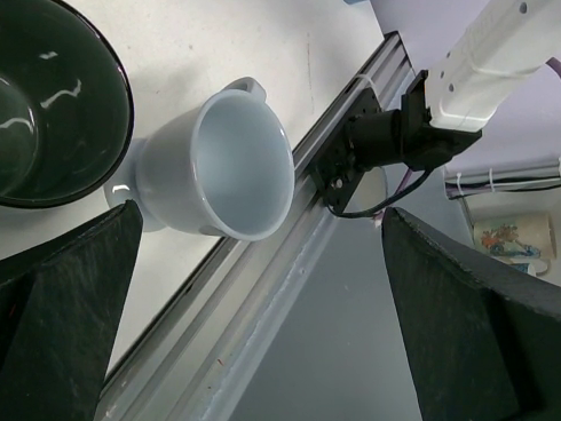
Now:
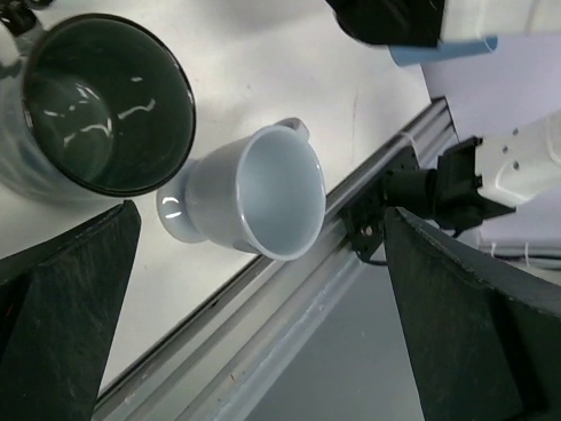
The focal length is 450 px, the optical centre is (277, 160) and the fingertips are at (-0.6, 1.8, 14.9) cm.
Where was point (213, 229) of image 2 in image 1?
[173, 216]
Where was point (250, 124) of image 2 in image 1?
[197, 90]
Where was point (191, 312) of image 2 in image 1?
[167, 302]
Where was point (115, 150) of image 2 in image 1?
[43, 146]
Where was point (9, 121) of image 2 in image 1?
out of view
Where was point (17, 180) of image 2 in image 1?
out of view
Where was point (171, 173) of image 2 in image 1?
[113, 164]
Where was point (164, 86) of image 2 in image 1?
[87, 61]
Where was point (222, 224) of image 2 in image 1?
[183, 210]
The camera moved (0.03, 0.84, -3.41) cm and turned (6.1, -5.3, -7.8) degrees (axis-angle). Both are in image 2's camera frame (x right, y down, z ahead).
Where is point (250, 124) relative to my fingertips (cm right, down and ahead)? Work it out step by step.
Same point in image 1: (197, 90)
Lens distortion: small
Corrected for the turn = (197, 90) rotated by (-6.1, 5.3, 7.8) degrees = (247, 132)
Shift in y = 132 - 124 = 8 px, too small to triangulate
Estimated depth ≈ 40.8 cm
Right of the camera = (x - centre x) · depth / focal length = (250 - 277) · 40.8 / 450 = -2.4 cm
Down from the camera = (y - centre y) · depth / focal length = (124 - 160) · 40.8 / 450 = -3.3 cm
From the fingertips = (right, down, depth) - fingertips = (-2.4, -3.3, 40.8) - (-0.6, 1.8, 14.9) = (-1.8, -5.1, 25.9) cm
If I closed now, would that point be between the fingertips? no
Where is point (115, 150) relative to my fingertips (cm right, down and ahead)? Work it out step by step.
Same point in image 1: (43, 146)
Lens distortion: small
Corrected for the turn = (43, 146) rotated by (-6.1, 5.3, 7.8) degrees = (94, 166)
Shift in x = 94 - 115 = -21 px
Pixels from centre = 94 - 277 = -183 px
Depth = (focal length · move right - pixels from centre · move ahead) / shift = (450 · 0.03 - (-183) · (-3.41)) / (-21) = (13.5 - 624.03) / (-21) = -610.53 / (-21) = 29.1 cm
Right of the camera = (x - centre x) · depth / focal length = (115 - 277) · 29.1 / 450 = -10.5 cm
Down from the camera = (y - centre y) · depth / focal length = (150 - 160) · 29.1 / 450 = -0.6 cm
From the fingertips = (right, down, depth) - fingertips = (-10.5, -0.6, 29.1) - (-0.6, 1.8, 14.9) = (-9.9, -2.4, 14.2) cm
If I closed now, would that point be between the fingertips? no
